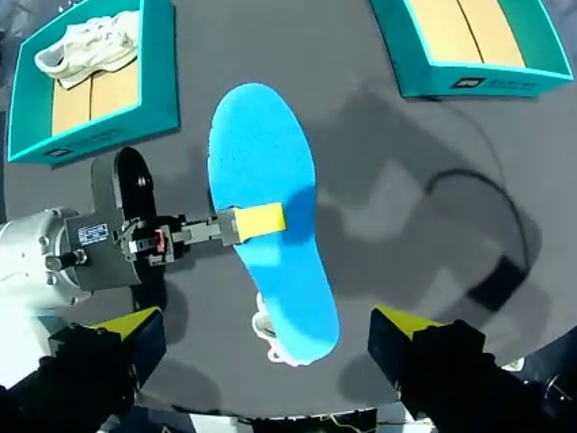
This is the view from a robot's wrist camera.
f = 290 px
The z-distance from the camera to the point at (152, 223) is 19 centimetres.
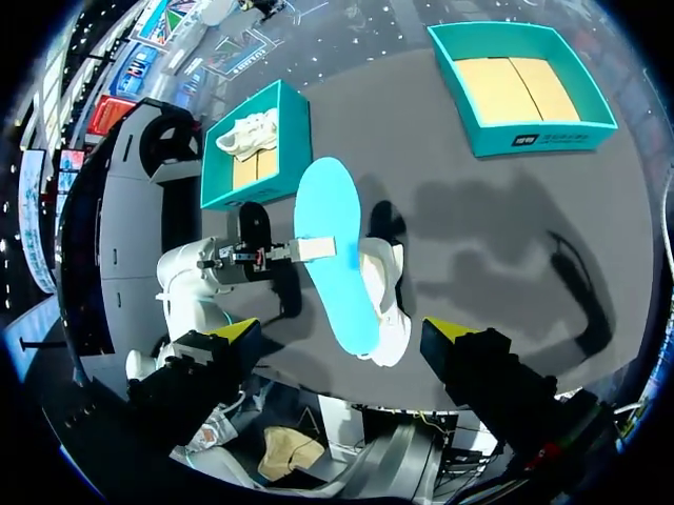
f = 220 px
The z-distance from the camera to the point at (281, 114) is 47 centimetres.
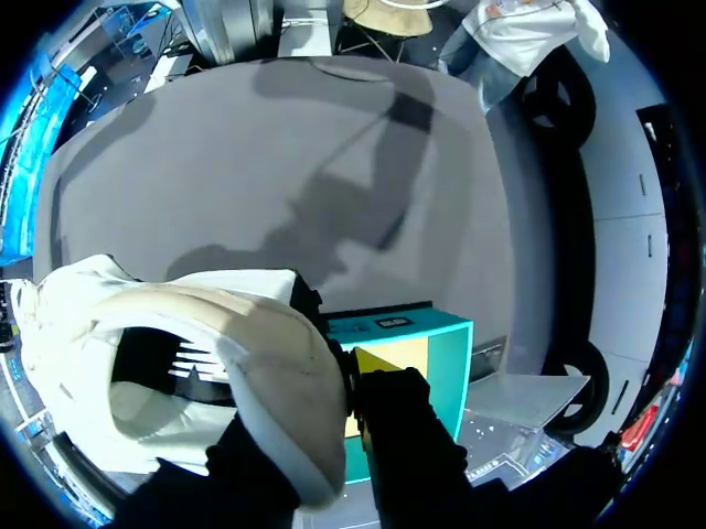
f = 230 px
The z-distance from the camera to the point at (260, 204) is 40 centimetres.
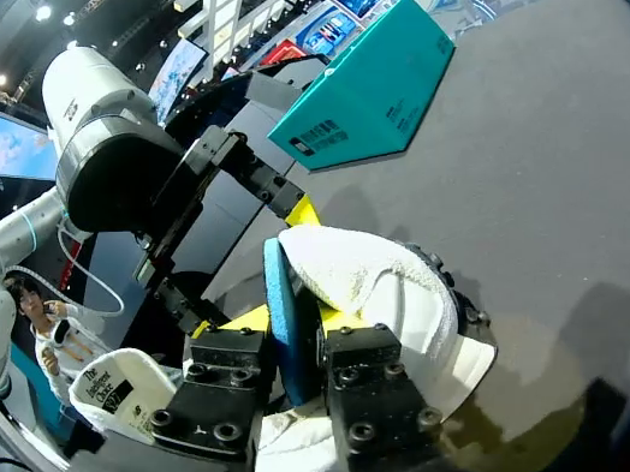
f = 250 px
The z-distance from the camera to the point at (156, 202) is 15 centimetres.
